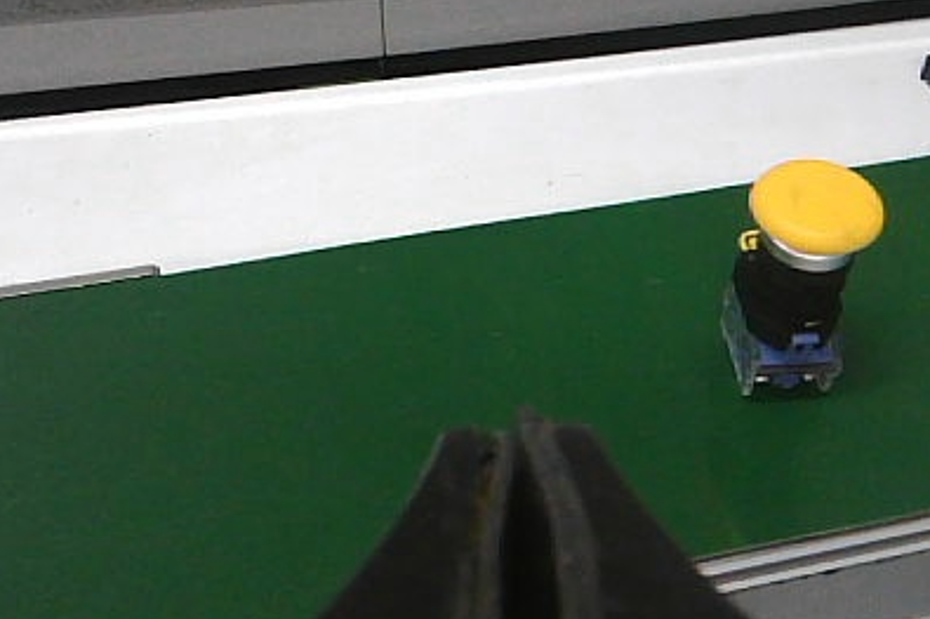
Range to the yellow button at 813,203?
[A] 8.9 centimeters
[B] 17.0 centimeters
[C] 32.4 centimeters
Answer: [C]
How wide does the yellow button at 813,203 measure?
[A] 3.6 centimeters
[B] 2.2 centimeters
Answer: [A]
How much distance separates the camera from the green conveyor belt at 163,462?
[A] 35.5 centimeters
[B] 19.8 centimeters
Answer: [A]
